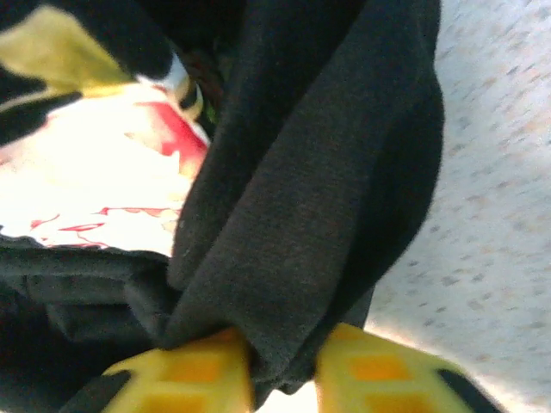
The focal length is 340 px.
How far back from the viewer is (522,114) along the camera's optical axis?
13.1 centimetres

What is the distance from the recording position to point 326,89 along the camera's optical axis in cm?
6.9

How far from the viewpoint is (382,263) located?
3.29 inches

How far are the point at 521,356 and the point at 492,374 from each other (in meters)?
0.012

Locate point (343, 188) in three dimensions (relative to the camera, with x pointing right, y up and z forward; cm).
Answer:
(1.3, 0.4, 6.7)

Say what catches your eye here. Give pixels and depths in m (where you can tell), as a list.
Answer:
- t-shirt (310,198): 0.067 m
- red-and-white graphic (95,172)

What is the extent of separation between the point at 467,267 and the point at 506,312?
0.067ft

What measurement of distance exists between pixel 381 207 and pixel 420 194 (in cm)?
1.2

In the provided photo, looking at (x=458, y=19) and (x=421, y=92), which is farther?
(x=458, y=19)

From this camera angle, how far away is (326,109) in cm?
6.8

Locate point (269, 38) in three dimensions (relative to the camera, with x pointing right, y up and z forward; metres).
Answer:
(-0.002, 0.039, 0.077)

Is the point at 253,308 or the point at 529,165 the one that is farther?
the point at 529,165

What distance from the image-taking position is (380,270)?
8.3 cm

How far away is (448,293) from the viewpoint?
0.431ft

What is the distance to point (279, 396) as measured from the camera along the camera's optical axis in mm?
147

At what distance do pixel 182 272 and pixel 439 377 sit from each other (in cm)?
5.9

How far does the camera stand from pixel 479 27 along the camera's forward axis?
13.4cm
